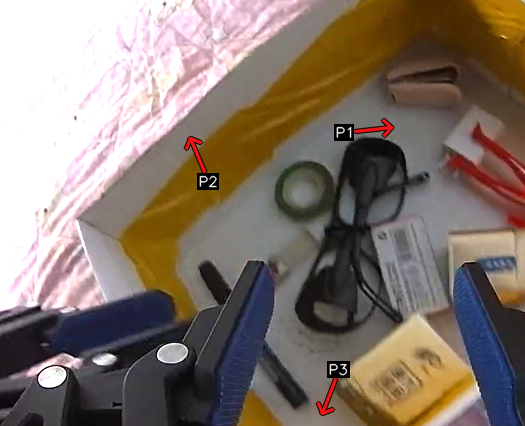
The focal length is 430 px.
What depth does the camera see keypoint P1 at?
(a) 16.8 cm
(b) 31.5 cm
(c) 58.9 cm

(b)

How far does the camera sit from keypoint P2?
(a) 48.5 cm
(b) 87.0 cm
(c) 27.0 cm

(c)

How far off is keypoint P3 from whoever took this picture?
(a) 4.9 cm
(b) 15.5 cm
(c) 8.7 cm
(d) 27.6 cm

(d)

